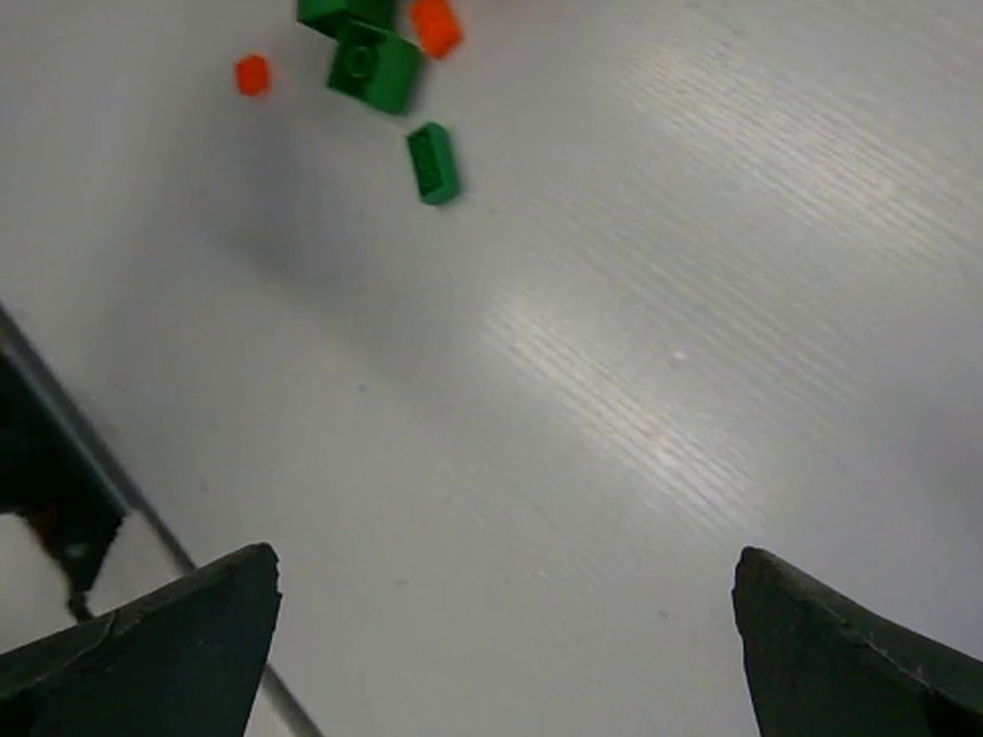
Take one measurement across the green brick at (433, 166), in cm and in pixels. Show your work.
Actual size ≈ 3.5 cm
Edge pixels: (425, 126), (442, 203)
Size in pixels = √((442 − 425)² + (203 − 126)²) = 79 px
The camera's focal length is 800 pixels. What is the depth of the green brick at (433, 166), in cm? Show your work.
Distance from the camera = focal length × actual size ÷ size in pixels = 800 × 3.5 ÷ 79 = 35.4 cm
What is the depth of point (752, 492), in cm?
29.0
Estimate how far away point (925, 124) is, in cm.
25.0
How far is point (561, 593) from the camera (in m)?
0.34
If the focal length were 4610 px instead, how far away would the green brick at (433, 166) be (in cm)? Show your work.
Distance from the camera = focal length × actual size ÷ size in pixels = 4610 × 3.5 ÷ 79 = 204.2 cm
